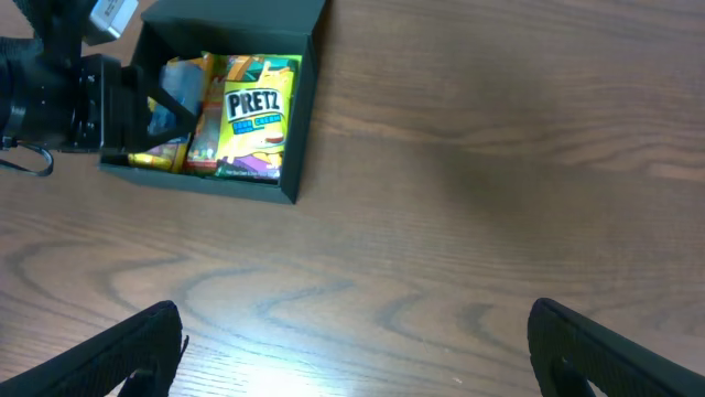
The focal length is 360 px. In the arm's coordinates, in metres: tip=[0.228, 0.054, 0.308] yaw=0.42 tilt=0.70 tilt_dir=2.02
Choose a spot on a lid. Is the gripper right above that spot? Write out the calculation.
Lid: pixel (282, 18)
Going straight down, the gripper lands at: (358, 305)
Offset right in the image ≈ -0.087 m
Offset up in the image ≈ 0.318 m
Image right, in the arm's axes = (cos(yaw), sin(yaw)) = (cos(0.42), sin(0.42)) = (0.913, 0.408)
Image up, in the arm's axes = (-sin(yaw), cos(yaw)) = (-0.408, 0.913)
Move = offset right · image right + offset up · image up = -0.087 · (0.913, 0.408) + 0.318 · (-0.408, 0.913) = (-0.209, 0.255) m
Target = tip + move = (0.228, 0.054) + (-0.209, 0.255) = (0.019, 0.309) m
Distance to move = √((-0.209)² + 0.255²) = 0.330 m
Lined up (within 0.02 m)? 0.330 ≥ 0.02, so no
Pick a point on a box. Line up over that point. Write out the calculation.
Box: pixel (218, 27)
Going straight down, the gripper lands at: (358, 305)
Offset right in the image ≈ -0.158 m
Offset up in the image ≈ 0.303 m
Image right, in the arm's axes = (cos(yaw), sin(yaw)) = (cos(0.42), sin(0.42)) = (0.913, 0.408)
Image up, in the arm's axes = (-sin(yaw), cos(yaw)) = (-0.408, 0.913)
Move = offset right · image right + offset up · image up = -0.158 · (0.913, 0.408) + 0.303 · (-0.408, 0.913) = (-0.268, 0.212) m
Target = tip + move = (0.228, 0.054) + (-0.268, 0.212) = (-0.040, 0.266) m
Distance to move = √((-0.268)² + 0.212²) = 0.342 m
Lined up before the move (within 0.02 m)? 0.342 ≥ 0.02, so no
